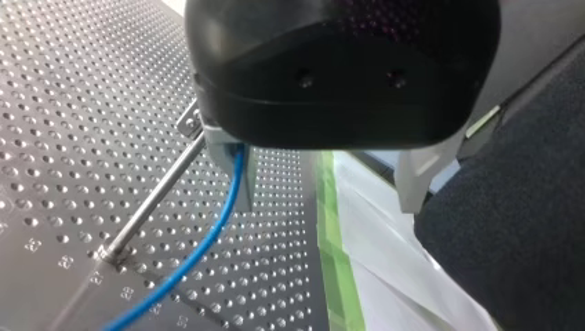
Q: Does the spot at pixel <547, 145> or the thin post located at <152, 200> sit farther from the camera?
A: My answer is the spot at pixel <547, 145>.
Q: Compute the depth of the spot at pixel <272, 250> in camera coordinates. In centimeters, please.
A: 40.8 cm or so.
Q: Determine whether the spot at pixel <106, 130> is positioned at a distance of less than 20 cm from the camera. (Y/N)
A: N
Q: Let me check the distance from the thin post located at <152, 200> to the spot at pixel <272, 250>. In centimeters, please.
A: About 17.5 cm, straight-line.
